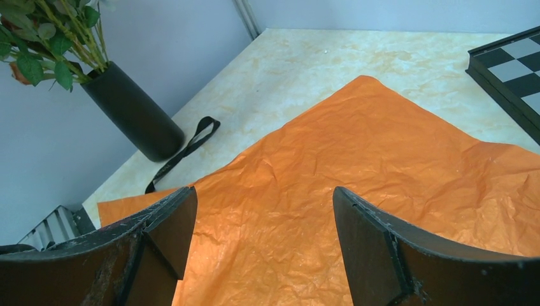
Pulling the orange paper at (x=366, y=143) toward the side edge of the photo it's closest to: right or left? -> right
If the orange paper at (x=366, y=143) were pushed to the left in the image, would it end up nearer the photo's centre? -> yes
